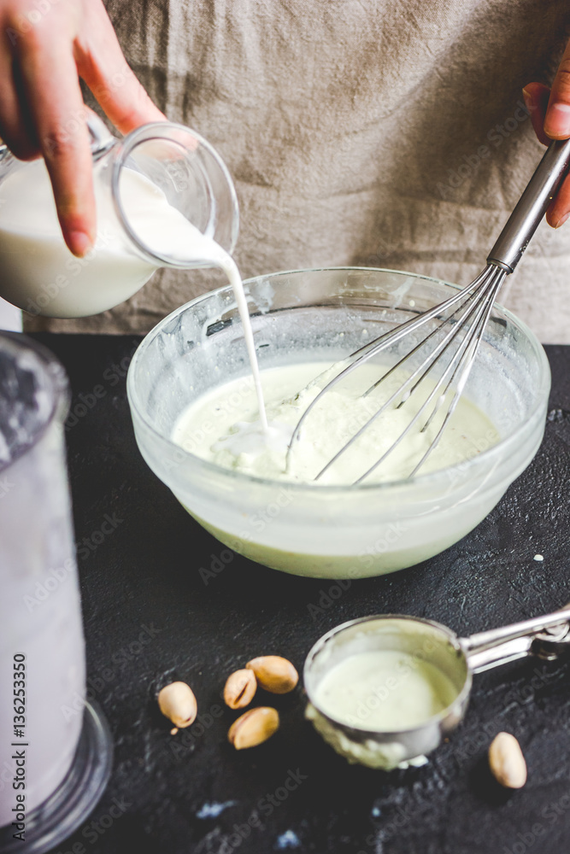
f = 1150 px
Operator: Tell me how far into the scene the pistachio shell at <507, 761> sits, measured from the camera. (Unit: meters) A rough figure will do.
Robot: 0.43
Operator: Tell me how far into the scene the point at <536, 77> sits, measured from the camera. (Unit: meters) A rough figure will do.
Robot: 0.64
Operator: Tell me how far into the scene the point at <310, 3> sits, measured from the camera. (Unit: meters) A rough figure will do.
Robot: 0.61
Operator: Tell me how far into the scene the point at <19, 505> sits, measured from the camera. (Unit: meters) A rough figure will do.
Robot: 0.37
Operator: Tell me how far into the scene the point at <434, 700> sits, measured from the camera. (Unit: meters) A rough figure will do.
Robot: 0.43
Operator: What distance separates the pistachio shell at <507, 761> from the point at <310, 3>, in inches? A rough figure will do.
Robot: 16
